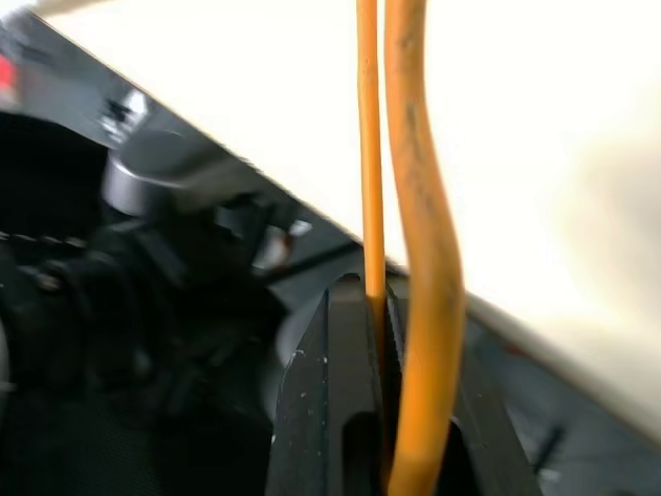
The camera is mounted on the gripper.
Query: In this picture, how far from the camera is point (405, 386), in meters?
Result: 0.057m.
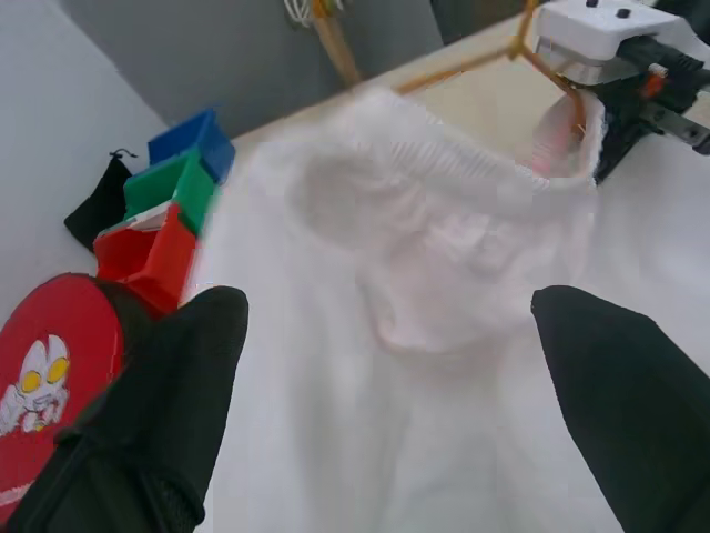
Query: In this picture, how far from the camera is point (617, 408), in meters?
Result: 0.072m.
